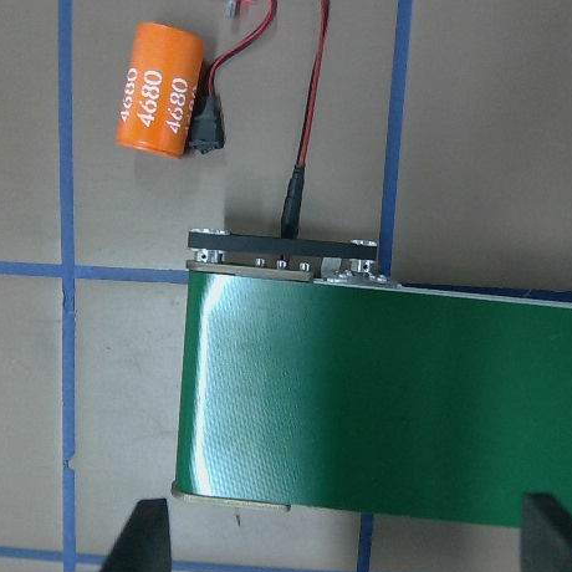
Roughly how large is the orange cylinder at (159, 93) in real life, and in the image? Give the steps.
Physical span ≈ 8.0 cm
Edge pixels: (148, 150), (172, 27)
Apparent span = √((172 - 148)² + (150 - 27)²) = 125 px
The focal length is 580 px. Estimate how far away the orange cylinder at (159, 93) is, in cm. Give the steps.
Depth = focal length × physical span / apparent span = 580 × 8.0 / 125 = 37.1 cm
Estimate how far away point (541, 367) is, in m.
0.36
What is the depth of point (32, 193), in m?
0.42
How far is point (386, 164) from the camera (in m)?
0.41
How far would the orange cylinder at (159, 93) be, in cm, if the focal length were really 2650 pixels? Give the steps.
Depth = focal length × physical span / apparent span = 2650 × 8.0 / 125 = 169.6 cm
